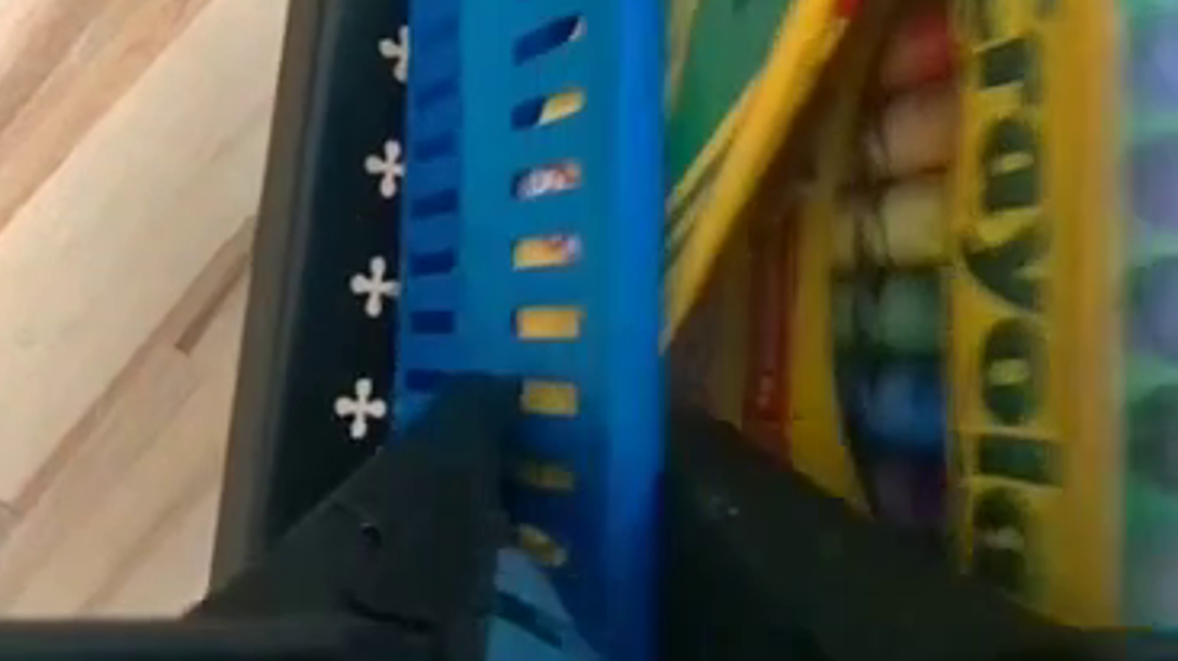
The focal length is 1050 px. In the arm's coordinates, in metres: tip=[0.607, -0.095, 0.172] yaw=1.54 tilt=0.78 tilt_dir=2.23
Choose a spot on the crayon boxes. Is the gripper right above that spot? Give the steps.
Crayon boxes: pixel (1035, 200)
Going straight down, the gripper lands at: (576, 411)
Error right in the picture: about 0.001 m
Error up in the picture: about 0.017 m
Picture right, in the arm's axes = (cos(yaw), sin(yaw)) = (cos(1.54), sin(1.54)) = (0.031, 1.000)
Picture up, in the arm's axes = (-sin(yaw), cos(yaw)) = (-1.000, 0.031)
Move = error right * picture right + error up * picture up = 0.001 * (0.031, 1.000) + 0.017 * (-1.000, 0.031) = (-0.017, 0.002) m
Goal = tip + move = (0.607, -0.095) + (-0.017, 0.002) = (0.590, -0.093) m
Distance to move = sqrt((-0.017)^2 + 0.002^2) = 0.017 m
Lined up (within 0.02 m)? 0.017 < 0.02, so yes
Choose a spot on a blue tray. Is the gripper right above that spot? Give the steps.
Blue tray: pixel (550, 200)
Going straight down, the gripper lands at: (576, 411)
Error right in the picture: about -0.007 m
Error up in the picture: about 0.021 m
Picture right, in the arm's axes = (cos(yaw), sin(yaw)) = (cos(1.54), sin(1.54)) = (0.031, 1.000)
Picture up, in the arm's axes = (-sin(yaw), cos(yaw)) = (-1.000, 0.031)
Move = error right * picture right + error up * picture up = -0.007 * (0.031, 1.000) + 0.021 * (-1.000, 0.031) = (-0.021, -0.006) m
Goal = tip + move = (0.607, -0.095) + (-0.021, -0.006) = (0.586, -0.101) m
Distance to move = sqrt((-0.021)^2 + (-0.006)^2) = 0.022 m
Lined up (within 0.02 m)? 0.022 >= 0.02, so no
